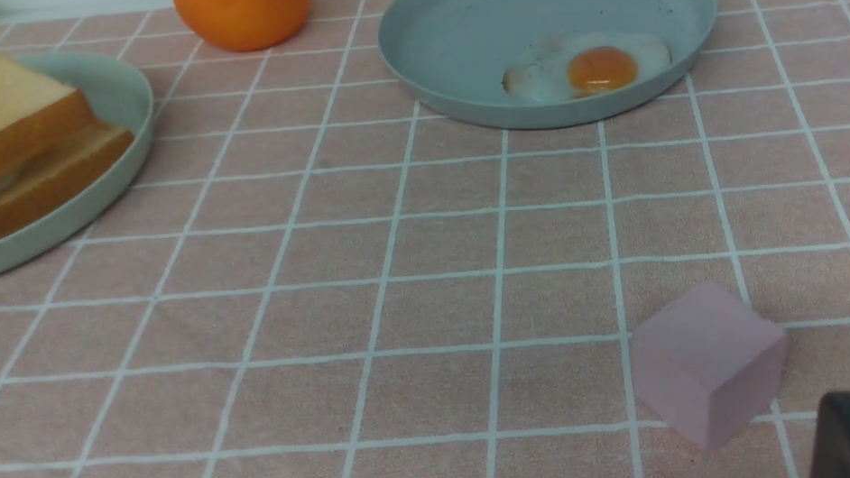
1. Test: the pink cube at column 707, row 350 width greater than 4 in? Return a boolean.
False
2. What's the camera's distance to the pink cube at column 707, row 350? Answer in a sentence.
The pink cube at column 707, row 350 sits about 10.0 in away.
